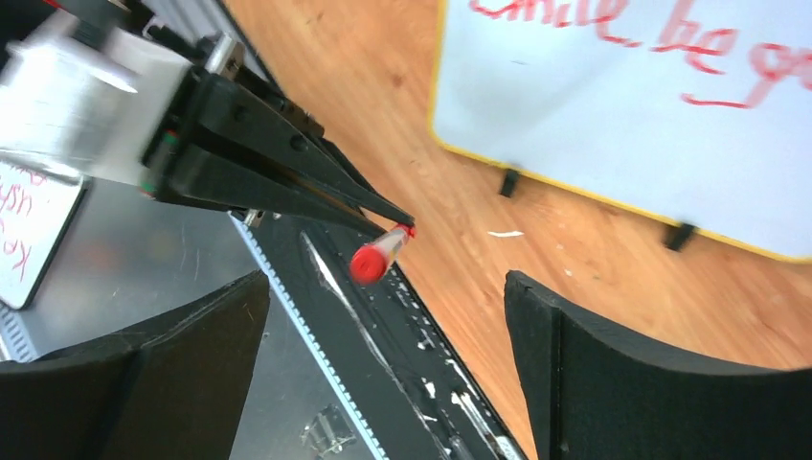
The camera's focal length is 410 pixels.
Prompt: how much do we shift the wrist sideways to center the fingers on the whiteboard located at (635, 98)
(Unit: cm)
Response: right 17.8 centimetres

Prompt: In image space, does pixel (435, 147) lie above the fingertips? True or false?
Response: true

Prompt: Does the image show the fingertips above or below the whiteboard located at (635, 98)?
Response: below

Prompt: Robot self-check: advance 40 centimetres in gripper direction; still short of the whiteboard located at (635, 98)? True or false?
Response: false

